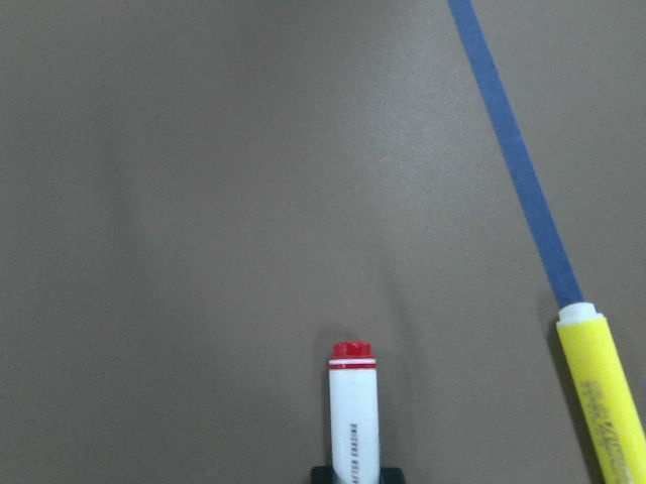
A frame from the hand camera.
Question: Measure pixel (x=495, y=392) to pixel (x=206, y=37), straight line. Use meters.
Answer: Approx. 0.183 m.

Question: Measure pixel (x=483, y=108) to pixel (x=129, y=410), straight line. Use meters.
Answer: Approx. 0.179 m.

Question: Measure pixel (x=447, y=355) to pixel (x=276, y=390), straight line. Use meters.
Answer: Approx. 0.062 m.

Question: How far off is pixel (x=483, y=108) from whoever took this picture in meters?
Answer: Approx. 0.195 m.

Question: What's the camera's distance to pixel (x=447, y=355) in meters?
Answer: Approx. 0.168 m.

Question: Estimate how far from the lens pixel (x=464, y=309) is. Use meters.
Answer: Approx. 0.173 m.

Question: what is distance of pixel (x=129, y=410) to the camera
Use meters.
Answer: Approx. 0.161 m.

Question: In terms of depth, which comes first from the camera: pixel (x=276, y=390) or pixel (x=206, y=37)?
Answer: Pixel (x=276, y=390).

